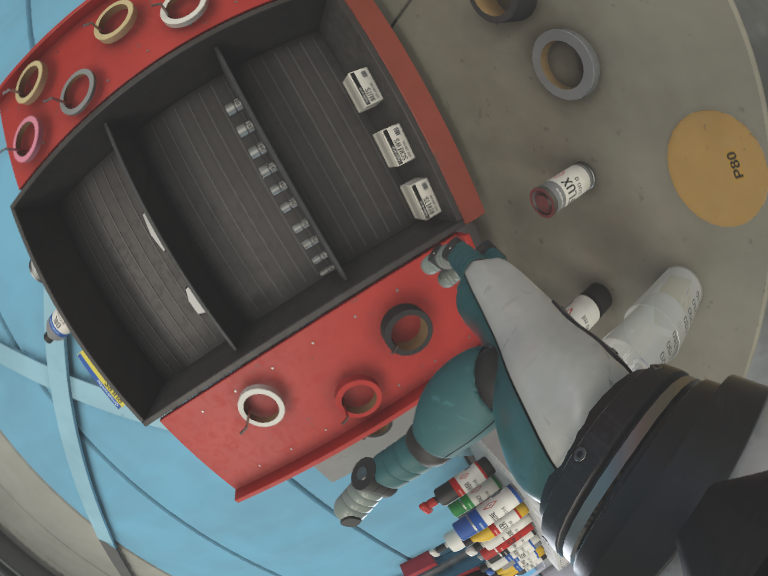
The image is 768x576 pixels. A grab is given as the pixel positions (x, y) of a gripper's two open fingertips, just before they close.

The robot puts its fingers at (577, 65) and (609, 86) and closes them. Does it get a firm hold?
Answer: Yes

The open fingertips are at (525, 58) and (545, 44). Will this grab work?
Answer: No

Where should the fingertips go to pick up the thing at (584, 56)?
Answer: [[550, 23], [561, 48]]

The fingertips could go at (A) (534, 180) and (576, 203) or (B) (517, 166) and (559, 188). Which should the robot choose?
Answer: A

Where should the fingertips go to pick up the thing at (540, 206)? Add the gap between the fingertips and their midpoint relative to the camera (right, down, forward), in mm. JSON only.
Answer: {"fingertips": [[541, 175], [567, 214]], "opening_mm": 71, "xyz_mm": [257, -141, 412]}

